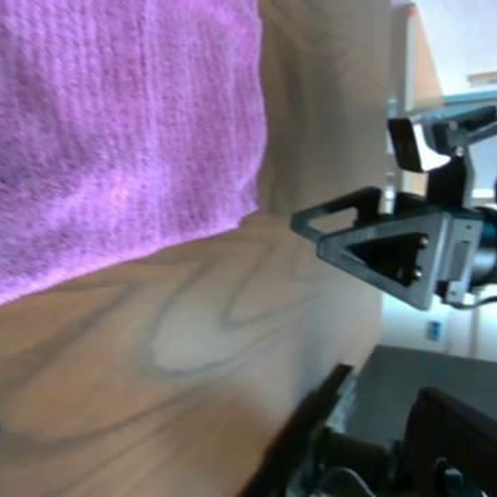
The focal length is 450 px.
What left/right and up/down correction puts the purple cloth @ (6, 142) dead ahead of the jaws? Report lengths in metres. Left 0.071 m, then up 0.035 m.
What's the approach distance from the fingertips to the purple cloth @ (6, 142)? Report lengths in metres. About 0.095 m.
